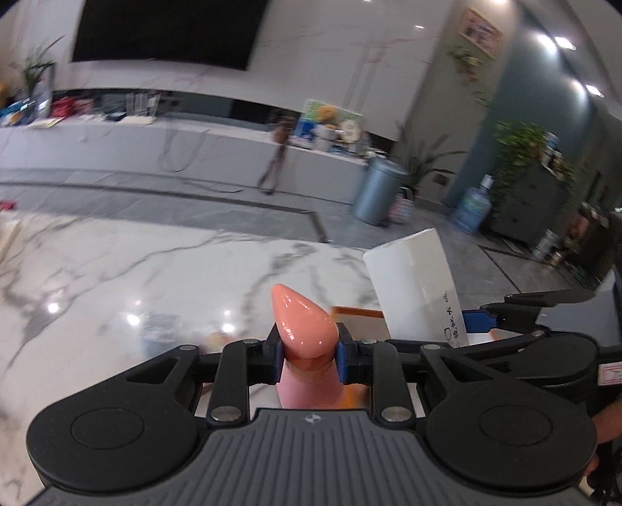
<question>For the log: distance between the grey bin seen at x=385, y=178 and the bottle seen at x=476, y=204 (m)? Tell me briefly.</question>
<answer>Roughly 1.20 m.</answer>
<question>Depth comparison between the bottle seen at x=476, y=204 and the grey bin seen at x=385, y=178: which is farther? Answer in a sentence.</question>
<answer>I'd go with the bottle.</answer>
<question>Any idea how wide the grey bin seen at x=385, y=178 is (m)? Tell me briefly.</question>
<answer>Best guess: 0.22 m.</answer>
